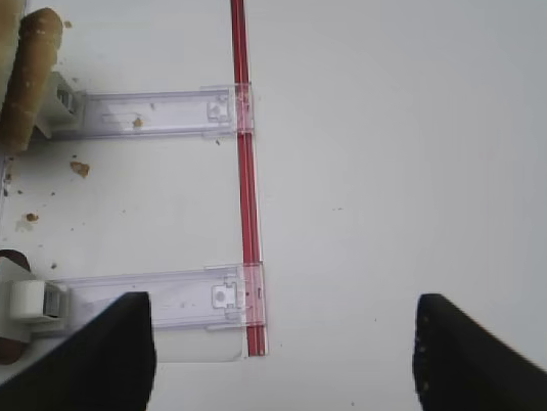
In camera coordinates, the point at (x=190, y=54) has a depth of 369 mm.
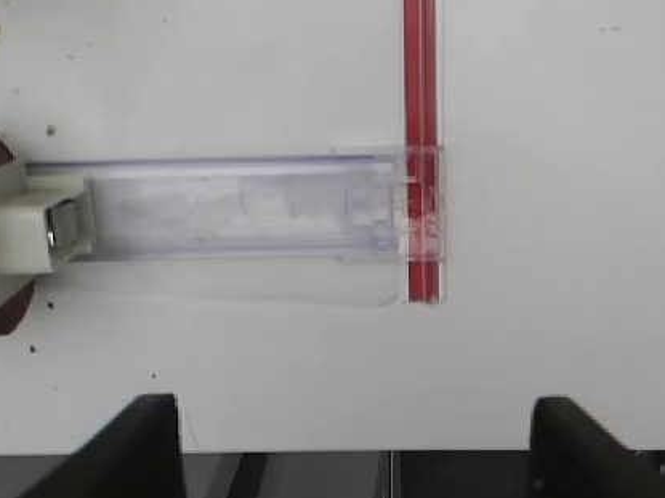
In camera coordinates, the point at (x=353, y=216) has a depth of 260 mm.
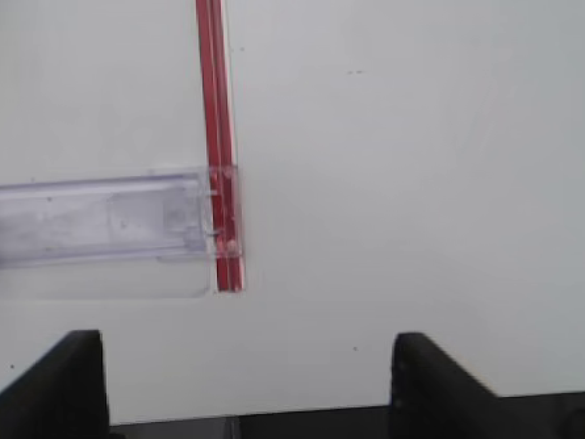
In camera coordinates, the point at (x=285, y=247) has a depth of 278 mm.
